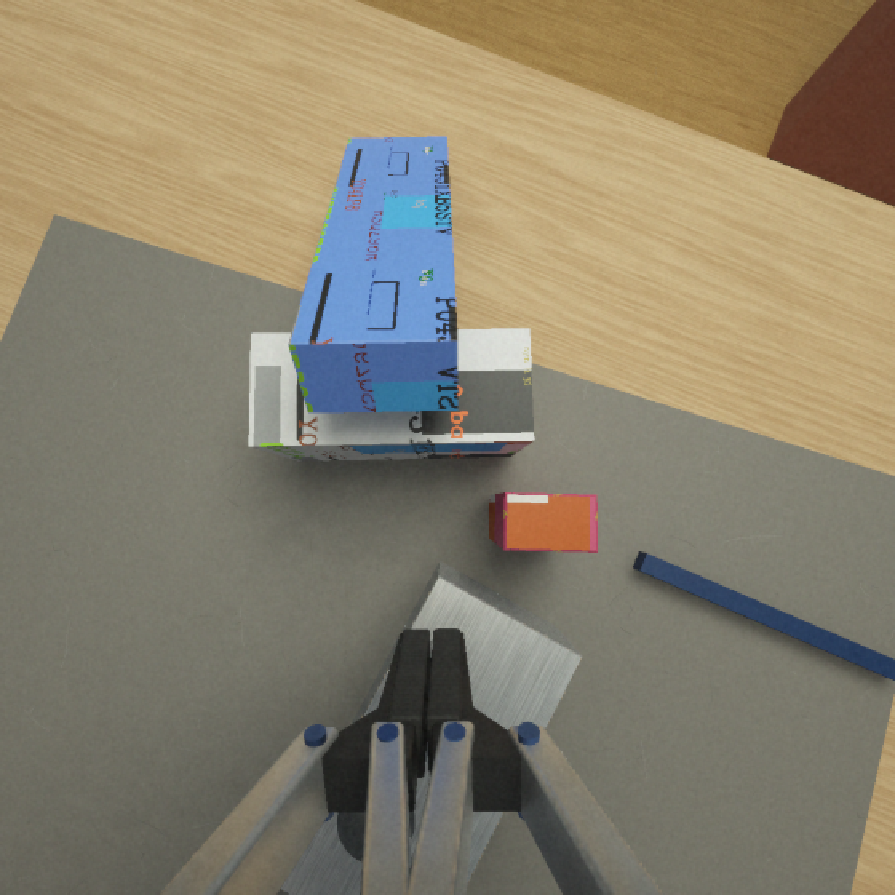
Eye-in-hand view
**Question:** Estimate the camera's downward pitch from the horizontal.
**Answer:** Approx. 84 degrees

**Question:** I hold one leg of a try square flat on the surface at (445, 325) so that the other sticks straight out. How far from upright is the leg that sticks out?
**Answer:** Approx. 35 degrees

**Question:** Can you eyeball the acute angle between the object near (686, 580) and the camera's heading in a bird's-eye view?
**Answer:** Approx. 68 degrees

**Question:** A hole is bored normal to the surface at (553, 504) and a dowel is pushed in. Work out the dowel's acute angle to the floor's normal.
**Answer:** Approx. 2 degrees

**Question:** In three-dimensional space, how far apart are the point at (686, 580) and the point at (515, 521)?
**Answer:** Approx. 10cm

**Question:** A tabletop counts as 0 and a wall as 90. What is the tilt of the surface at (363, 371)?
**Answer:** Approx. 55 degrees

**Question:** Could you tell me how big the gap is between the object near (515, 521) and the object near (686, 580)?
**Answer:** Approx. 4cm

